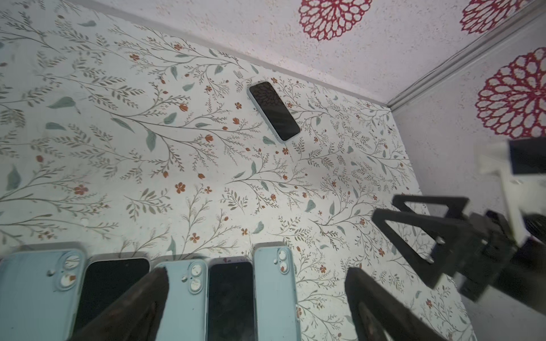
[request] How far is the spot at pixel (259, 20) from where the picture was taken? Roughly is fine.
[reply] 462 mm
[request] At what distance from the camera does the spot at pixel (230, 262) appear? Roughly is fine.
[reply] 302 mm
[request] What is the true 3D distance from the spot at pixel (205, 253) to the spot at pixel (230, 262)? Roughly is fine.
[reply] 42 mm
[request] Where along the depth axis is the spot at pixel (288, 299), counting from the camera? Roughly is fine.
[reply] 325 mm
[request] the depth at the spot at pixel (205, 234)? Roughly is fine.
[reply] 310 mm
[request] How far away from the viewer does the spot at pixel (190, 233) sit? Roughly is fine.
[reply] 302 mm
